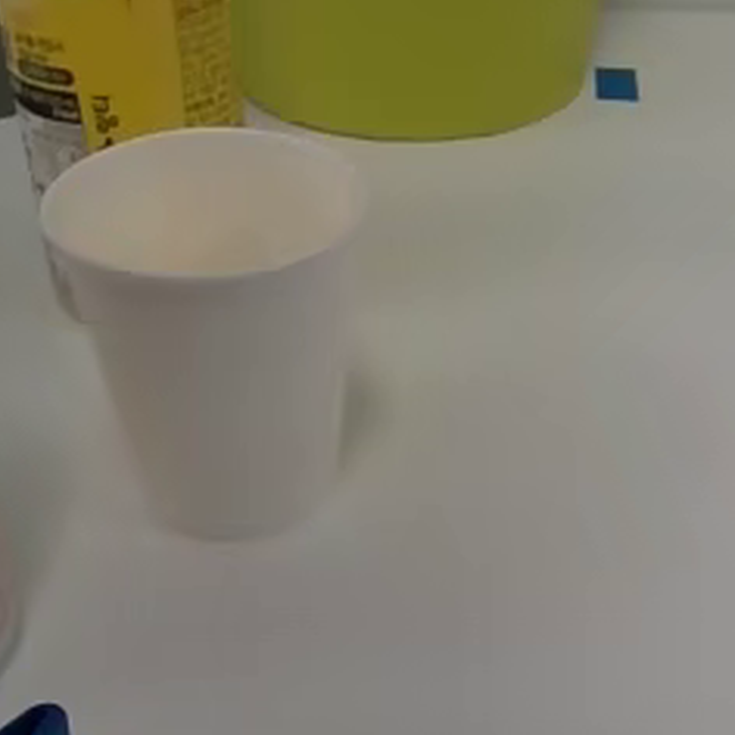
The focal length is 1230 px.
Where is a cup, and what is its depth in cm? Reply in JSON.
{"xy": [216, 303], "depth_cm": 25.0}
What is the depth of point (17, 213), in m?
0.429
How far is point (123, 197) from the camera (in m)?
0.287
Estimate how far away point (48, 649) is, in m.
0.270
